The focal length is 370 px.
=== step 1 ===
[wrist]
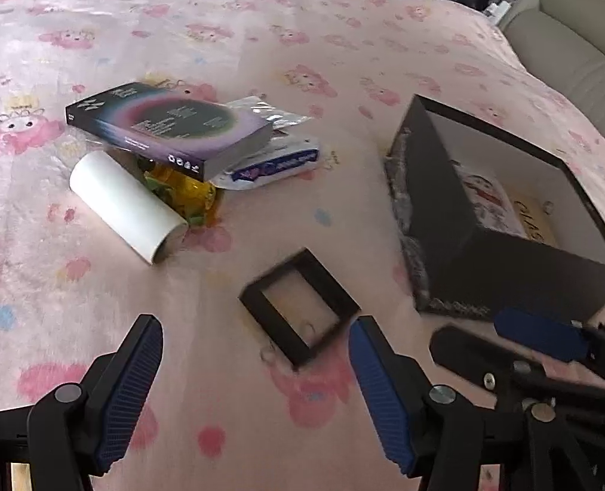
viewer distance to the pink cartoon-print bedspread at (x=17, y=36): 35.0 centimeters
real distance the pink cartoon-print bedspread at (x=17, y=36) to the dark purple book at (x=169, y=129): 37.5 centimeters
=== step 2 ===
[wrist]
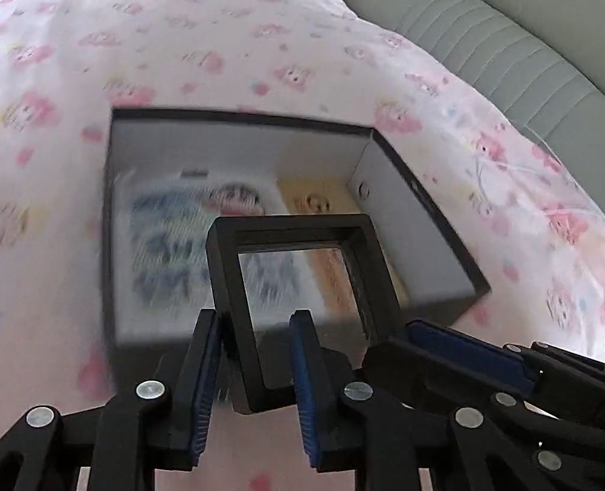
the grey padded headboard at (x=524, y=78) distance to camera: 62.1 centimeters
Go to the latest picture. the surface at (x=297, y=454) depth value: 25.2 centimeters
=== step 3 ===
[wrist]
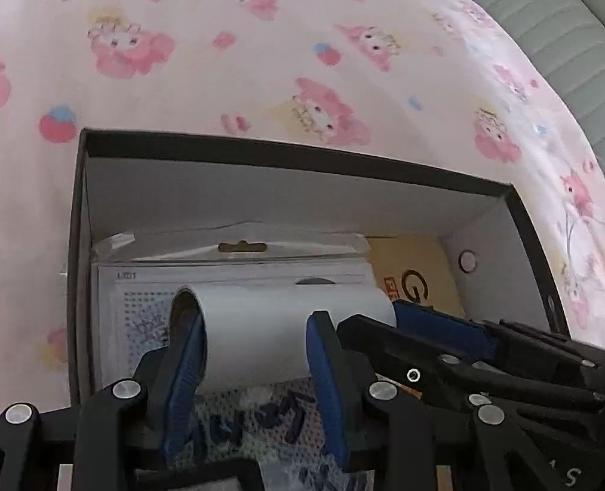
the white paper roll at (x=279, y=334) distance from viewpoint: 12.6 centimeters
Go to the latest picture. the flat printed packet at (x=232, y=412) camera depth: 16.4 centimeters
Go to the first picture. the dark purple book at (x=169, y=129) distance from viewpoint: 27.9 centimeters
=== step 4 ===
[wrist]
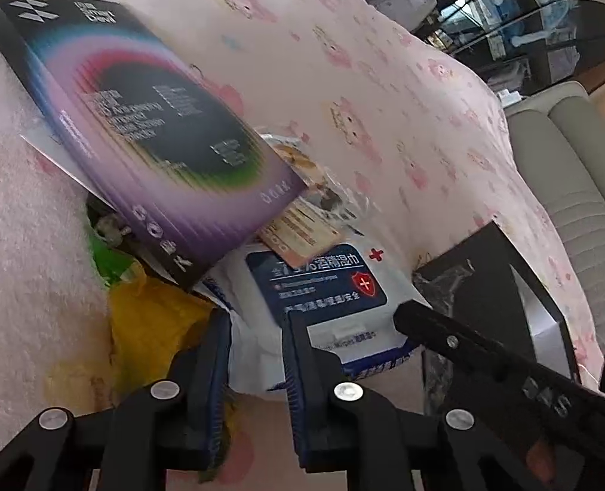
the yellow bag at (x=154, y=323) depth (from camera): 12.5 centimeters
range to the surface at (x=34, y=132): 11.8 centimeters
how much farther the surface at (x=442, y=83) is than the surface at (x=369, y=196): 63.4 centimeters
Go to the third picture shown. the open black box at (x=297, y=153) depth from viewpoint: 16.8 centimeters
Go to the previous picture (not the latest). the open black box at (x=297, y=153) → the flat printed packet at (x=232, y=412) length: 12.9 centimeters
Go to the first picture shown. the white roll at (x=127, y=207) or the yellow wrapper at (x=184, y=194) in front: the white roll
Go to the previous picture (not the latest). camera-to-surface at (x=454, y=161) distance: 35.9 centimeters
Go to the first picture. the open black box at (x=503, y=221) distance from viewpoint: 41.2 centimeters
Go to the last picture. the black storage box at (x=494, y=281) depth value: 29.5 centimeters
